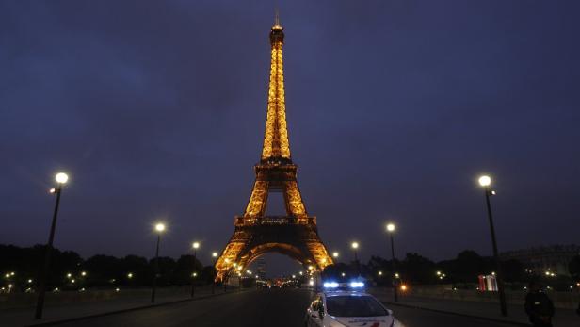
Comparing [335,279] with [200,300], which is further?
[335,279]

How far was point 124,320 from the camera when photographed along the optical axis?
787 inches

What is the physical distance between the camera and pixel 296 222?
76.6m

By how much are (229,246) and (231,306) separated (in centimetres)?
4370

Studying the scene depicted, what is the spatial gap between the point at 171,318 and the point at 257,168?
2270 inches

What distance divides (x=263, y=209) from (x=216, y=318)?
58.5 meters

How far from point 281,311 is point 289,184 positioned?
53.9 meters

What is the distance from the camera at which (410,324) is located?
57.4ft

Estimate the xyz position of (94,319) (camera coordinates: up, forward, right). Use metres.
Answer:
(-7.20, 20.19, -9.00)

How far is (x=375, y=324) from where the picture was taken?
9.03 meters

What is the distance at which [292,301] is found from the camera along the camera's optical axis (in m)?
38.8

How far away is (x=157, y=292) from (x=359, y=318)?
42.7m

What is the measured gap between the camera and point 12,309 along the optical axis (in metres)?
23.1

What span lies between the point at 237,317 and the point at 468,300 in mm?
19505

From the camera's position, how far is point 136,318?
68.9 ft

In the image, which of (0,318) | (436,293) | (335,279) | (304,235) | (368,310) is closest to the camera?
(368,310)

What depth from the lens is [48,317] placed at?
64.7 feet

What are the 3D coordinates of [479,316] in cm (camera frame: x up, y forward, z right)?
(-700, 2011, 871)

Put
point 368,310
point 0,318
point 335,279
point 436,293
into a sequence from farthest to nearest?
point 335,279
point 436,293
point 0,318
point 368,310

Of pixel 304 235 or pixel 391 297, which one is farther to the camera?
pixel 304 235

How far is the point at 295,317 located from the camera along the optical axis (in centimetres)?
2142

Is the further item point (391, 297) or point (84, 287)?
point (84, 287)

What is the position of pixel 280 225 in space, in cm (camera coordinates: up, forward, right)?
(-1101, 7762, -175)
